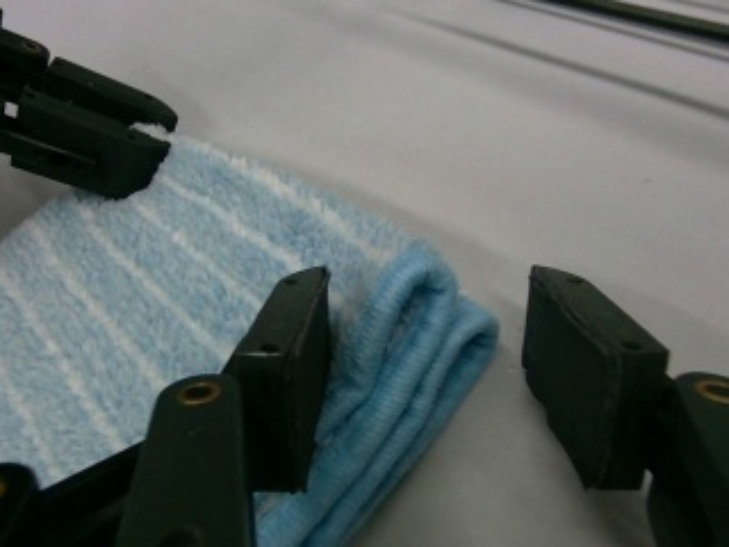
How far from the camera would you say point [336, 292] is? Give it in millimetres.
That's 94 millimetres.
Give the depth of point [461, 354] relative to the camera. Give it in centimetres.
11.1 centimetres, roughly.
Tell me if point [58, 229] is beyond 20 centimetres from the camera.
no
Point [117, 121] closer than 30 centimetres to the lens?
yes
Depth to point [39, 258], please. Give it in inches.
5.5 inches or so.
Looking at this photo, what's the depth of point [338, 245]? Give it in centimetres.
The camera is 9.8 centimetres from point [338, 245].
